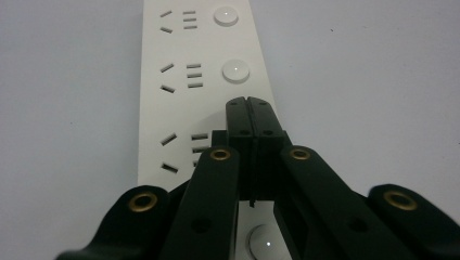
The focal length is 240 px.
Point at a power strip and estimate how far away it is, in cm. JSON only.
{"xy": [203, 65], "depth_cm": 13.4}
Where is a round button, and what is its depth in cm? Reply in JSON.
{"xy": [226, 14], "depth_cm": 15.0}
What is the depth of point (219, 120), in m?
0.113
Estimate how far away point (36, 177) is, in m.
0.136
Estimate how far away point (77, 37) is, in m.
0.185
